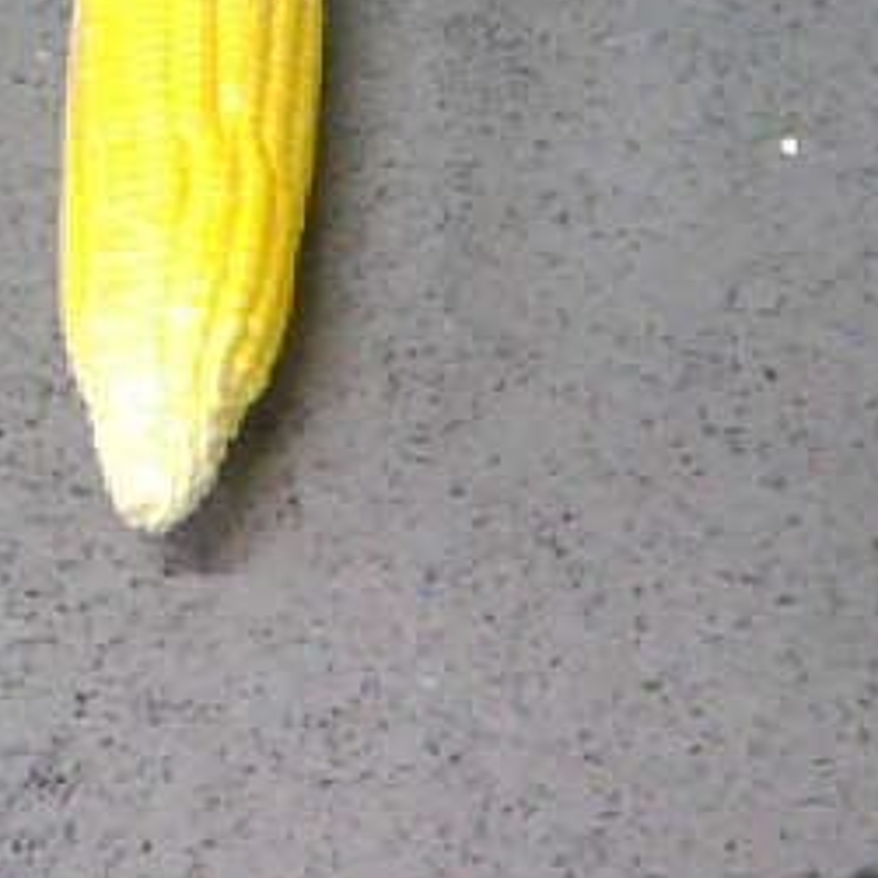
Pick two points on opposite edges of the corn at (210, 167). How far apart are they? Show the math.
True size ≈ 4.6 cm
Edges: (66, 157), (310, 175)
Size in pixels = √((310 − 66)² + (175 − 157)²) = 245 px
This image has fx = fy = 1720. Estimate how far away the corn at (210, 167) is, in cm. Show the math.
Distance = focal length × true size / size in pixels = 1720 × 4.6 / 245 = 32.3 cm
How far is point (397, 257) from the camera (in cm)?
35.3
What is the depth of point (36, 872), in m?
0.28
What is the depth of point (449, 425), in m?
0.33
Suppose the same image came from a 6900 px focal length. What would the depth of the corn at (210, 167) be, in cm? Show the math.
Distance = focal length × true size / size in pixels = 6900 × 4.6 / 245 = 129.6 cm
